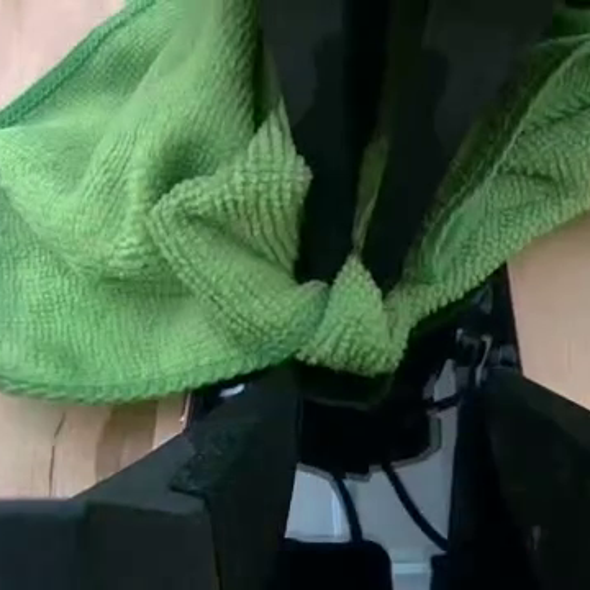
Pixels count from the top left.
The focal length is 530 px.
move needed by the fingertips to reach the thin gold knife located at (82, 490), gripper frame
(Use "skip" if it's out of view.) skip
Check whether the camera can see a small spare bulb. No
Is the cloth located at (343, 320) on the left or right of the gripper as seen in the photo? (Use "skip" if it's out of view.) Left
